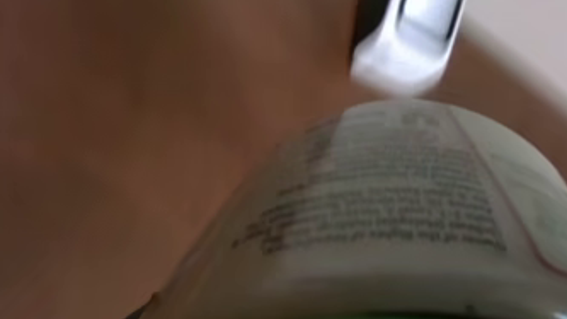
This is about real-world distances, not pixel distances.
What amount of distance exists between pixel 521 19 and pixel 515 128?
13.9 centimetres

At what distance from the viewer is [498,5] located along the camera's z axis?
23.59 inches

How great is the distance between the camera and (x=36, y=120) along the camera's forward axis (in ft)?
1.29

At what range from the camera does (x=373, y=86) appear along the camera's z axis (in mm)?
550

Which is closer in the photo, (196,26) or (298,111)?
(196,26)

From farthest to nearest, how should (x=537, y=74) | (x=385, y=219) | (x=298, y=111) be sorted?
1. (x=537, y=74)
2. (x=298, y=111)
3. (x=385, y=219)

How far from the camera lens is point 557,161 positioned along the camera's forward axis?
2.294 feet

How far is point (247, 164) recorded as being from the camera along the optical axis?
18.30 inches

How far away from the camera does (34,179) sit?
1.267ft

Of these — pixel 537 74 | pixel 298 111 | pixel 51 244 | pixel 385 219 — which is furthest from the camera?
pixel 537 74

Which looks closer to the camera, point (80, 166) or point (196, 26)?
point (80, 166)

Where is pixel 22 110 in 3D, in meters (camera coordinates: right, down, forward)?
(-0.164, -0.033, 0.391)

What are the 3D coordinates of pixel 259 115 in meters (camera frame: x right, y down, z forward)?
(-0.018, -0.038, 0.480)

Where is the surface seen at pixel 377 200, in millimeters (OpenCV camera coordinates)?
(12, 5, 67)

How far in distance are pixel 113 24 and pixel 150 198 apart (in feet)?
0.43

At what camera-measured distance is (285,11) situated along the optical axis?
515mm

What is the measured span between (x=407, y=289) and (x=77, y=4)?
41.9cm

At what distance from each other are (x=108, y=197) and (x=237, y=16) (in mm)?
186

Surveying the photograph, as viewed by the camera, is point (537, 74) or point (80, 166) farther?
point (537, 74)

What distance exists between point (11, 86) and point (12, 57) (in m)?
0.02

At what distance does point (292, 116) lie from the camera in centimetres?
49.5

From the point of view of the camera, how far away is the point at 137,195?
16.38 inches

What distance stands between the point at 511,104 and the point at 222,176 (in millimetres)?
409
